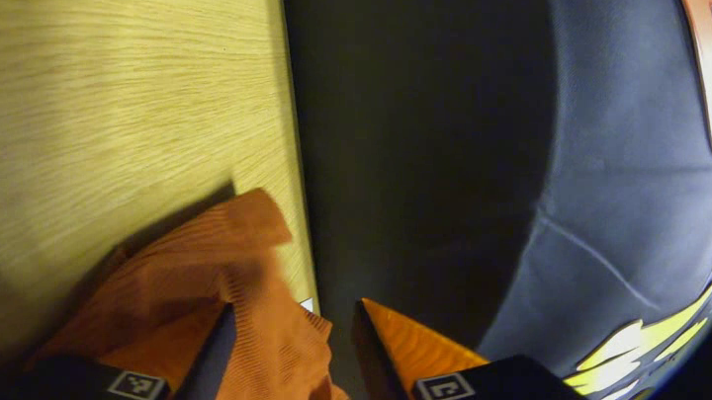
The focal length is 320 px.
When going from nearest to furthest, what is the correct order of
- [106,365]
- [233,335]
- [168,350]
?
1. [106,365]
2. [168,350]
3. [233,335]

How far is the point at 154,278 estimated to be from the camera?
0.099 metres

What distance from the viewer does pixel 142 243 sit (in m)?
0.109

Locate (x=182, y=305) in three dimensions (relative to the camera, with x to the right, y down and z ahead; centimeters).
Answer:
(-7.0, 5.3, 11.1)

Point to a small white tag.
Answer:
(306, 304)

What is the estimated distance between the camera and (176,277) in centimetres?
10.7

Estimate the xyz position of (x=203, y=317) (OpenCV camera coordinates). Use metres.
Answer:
(-0.060, 0.057, 0.112)

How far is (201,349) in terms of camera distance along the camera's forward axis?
0.298ft

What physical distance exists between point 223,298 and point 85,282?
6.3 centimetres

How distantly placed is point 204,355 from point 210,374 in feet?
0.033

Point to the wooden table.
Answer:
(51,64)

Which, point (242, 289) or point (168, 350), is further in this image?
point (242, 289)

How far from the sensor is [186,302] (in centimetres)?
11.3

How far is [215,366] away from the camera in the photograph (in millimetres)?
94

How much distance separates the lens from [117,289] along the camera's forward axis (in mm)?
84

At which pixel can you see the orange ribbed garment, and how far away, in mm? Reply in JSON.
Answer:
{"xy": [215, 272], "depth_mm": 124}

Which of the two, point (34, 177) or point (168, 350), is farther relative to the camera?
point (168, 350)

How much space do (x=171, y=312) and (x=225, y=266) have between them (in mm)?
35

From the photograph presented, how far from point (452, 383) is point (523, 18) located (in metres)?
0.213

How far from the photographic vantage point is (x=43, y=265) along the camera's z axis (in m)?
0.063
